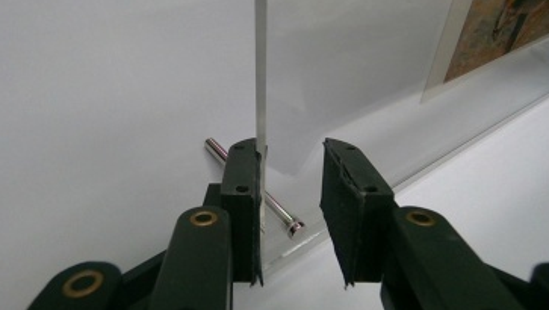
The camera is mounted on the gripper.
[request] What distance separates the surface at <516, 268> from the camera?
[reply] 6.2 inches.
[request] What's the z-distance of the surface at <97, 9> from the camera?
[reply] 8.3 inches.
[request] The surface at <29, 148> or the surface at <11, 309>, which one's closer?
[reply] The surface at <11, 309>.
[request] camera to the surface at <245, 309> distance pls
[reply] 5.0 inches.
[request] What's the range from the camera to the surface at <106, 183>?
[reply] 5.7 inches.
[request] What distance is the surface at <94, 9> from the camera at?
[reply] 8.3 inches.
